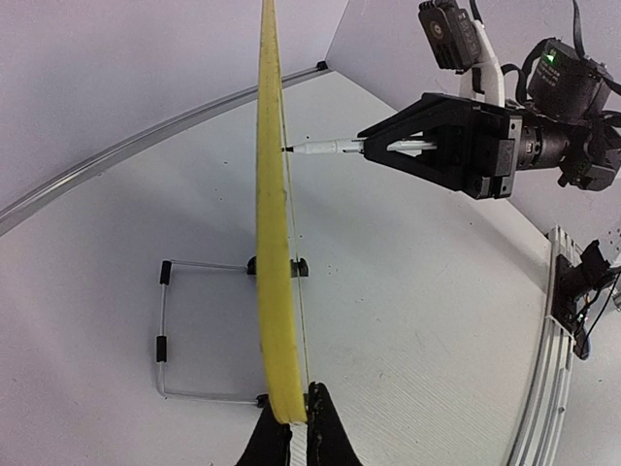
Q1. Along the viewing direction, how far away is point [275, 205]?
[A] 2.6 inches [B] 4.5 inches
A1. [A] 2.6 inches

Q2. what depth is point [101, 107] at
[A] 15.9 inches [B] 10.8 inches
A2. [A] 15.9 inches

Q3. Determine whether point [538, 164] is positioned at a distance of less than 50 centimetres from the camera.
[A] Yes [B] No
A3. [A] Yes

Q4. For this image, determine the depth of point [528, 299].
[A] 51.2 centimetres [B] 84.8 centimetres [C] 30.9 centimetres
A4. [A] 51.2 centimetres

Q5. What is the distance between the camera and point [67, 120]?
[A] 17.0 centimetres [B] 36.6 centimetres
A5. [B] 36.6 centimetres

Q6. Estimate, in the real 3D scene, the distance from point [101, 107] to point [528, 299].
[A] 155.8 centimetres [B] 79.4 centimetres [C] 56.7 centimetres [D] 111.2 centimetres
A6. [B] 79.4 centimetres

